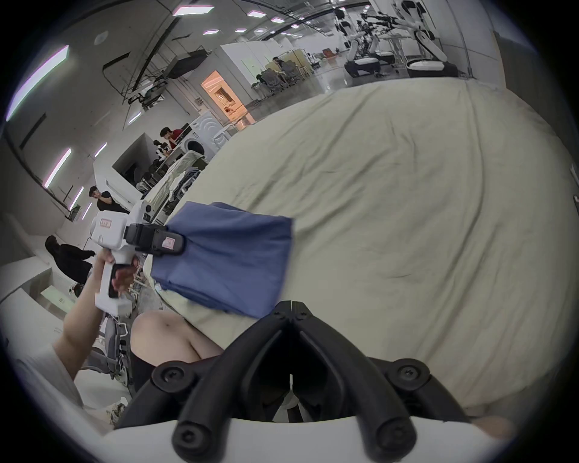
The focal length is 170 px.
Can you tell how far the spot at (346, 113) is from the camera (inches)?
About 18.9 inches from the camera.
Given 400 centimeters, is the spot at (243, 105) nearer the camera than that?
No.
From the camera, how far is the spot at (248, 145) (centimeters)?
About 75.9 centimeters from the camera.
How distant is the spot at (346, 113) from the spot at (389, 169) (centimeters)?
Around 36.3 centimeters.
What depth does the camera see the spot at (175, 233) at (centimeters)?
Close to 26.0 centimeters.
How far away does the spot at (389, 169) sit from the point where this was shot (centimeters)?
Around 26.6 centimeters.
